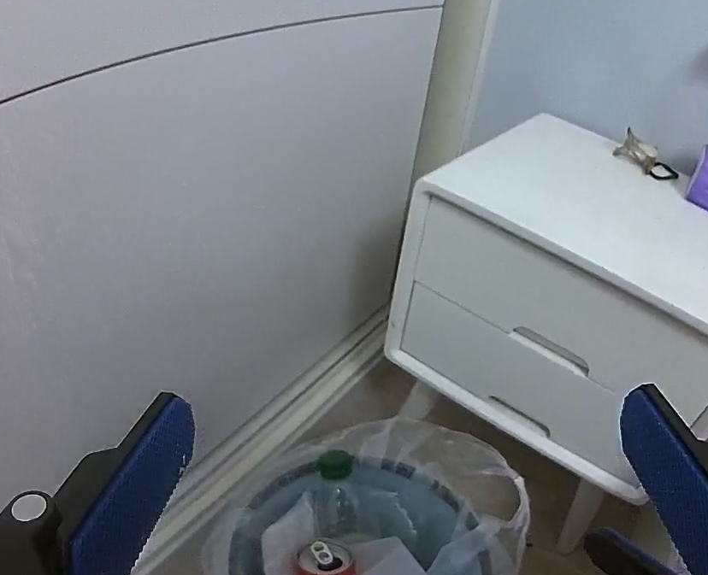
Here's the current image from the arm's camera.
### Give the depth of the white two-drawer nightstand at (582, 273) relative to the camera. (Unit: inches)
17.8 inches

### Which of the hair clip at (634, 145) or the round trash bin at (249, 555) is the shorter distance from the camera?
the round trash bin

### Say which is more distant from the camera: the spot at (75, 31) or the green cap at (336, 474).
the green cap at (336, 474)

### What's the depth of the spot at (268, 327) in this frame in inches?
27.4 inches

